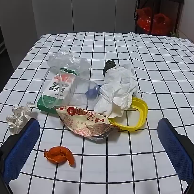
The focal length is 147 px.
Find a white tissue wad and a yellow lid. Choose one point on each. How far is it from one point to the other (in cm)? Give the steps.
White tissue wad: pixel (119, 87), depth ≈ 26.6 cm
Yellow lid: pixel (136, 115), depth ≈ 27.4 cm
Gap in the image plane ≈ 6.6 cm
Depth gap = 27.4 - 26.6 = 0.8 cm
Distance = √(gap in the image plane² + depth gap²) = √(6.6² + 0.8²) = 6.6 cm
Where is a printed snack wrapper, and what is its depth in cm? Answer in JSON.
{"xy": [88, 122], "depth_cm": 25.1}
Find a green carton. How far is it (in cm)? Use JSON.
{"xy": [53, 96], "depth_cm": 28.0}
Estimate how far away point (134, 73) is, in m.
0.289
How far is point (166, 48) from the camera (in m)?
0.502
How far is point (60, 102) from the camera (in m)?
0.268
